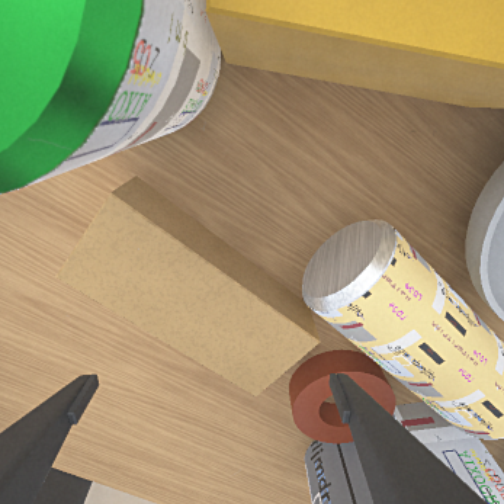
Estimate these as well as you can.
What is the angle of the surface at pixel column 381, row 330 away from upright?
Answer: 75 degrees
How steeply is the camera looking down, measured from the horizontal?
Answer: 66 degrees
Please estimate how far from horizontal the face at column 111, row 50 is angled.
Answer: 45 degrees
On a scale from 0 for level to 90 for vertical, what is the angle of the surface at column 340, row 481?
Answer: 90 degrees
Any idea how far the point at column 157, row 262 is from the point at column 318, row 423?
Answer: 6.1 inches
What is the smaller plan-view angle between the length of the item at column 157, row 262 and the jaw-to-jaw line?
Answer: 39 degrees
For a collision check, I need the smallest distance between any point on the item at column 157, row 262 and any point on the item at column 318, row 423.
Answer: 1.2 inches
